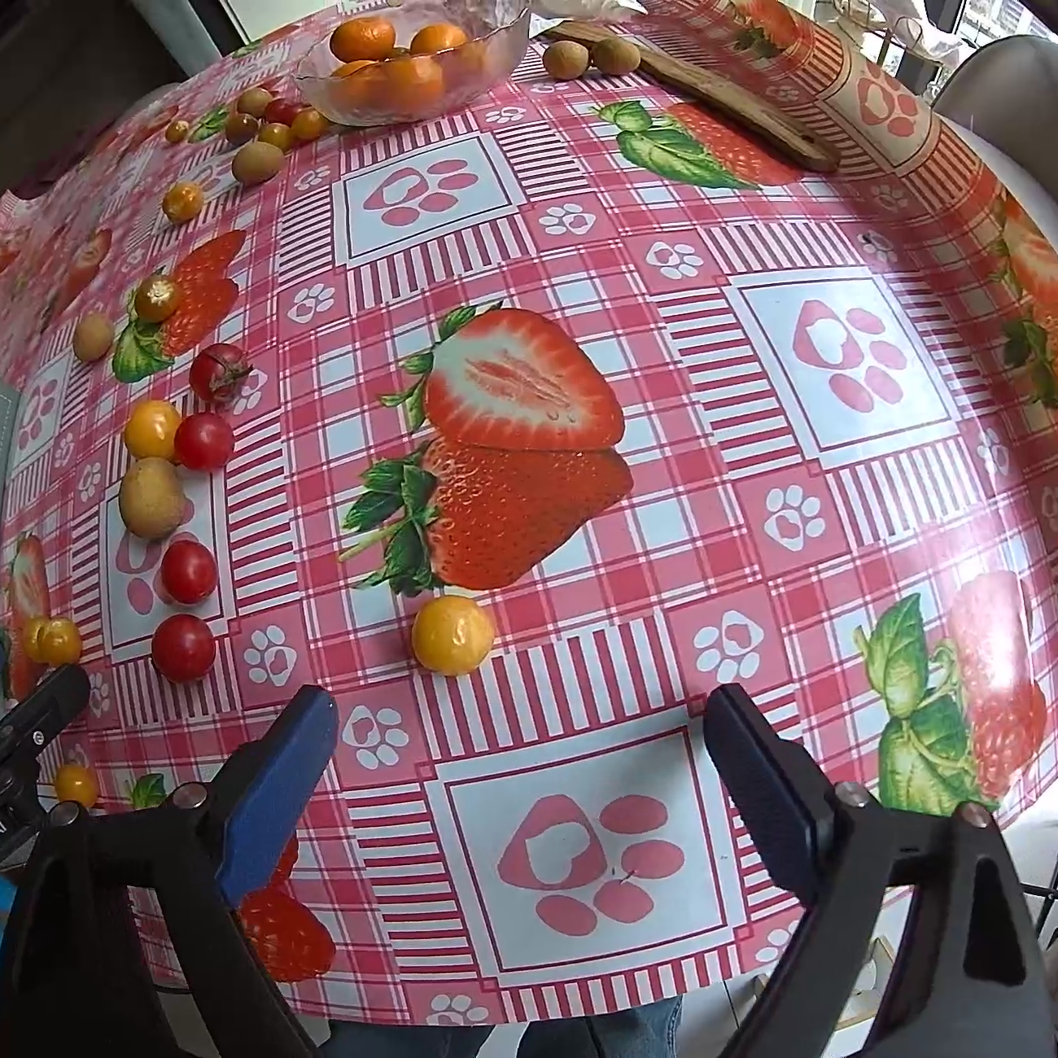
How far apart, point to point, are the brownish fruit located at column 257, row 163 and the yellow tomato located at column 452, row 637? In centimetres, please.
25.0
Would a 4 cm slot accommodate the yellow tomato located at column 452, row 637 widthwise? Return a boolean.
True
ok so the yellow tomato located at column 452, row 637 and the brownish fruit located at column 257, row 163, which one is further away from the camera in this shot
brownish fruit
